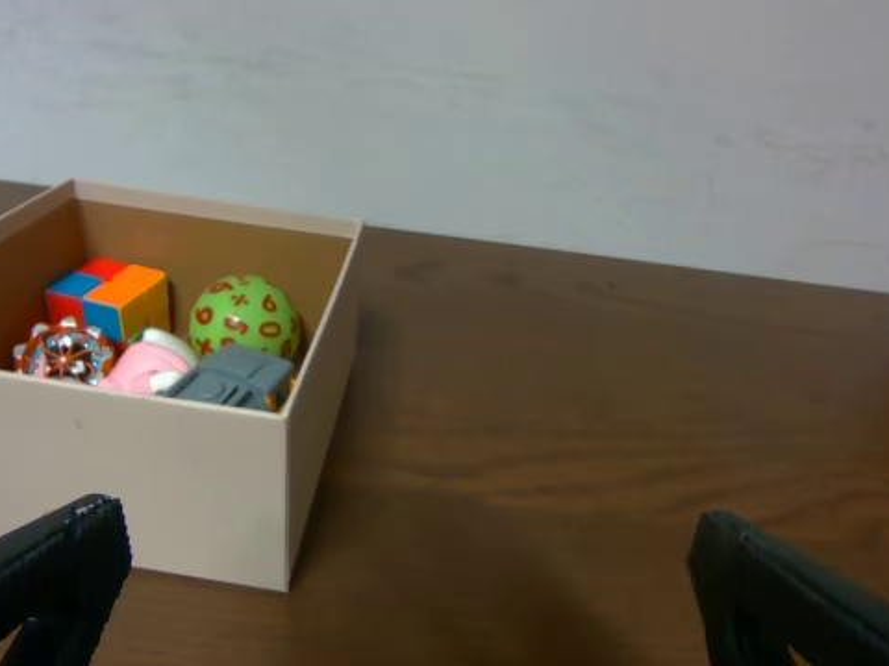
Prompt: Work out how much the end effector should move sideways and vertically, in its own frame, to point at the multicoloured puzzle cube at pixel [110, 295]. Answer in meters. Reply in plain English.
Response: You'd move 0.171 meters to the left and 0.053 meters down.

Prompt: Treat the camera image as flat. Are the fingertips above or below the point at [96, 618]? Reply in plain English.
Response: In the camera image, the fingertips are above the point at [96, 618].

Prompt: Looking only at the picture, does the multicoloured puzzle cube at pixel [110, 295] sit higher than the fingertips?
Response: Yes.

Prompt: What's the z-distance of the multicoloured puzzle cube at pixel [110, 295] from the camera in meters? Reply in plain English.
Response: Roughly 0.344 meters from the viewpoint.

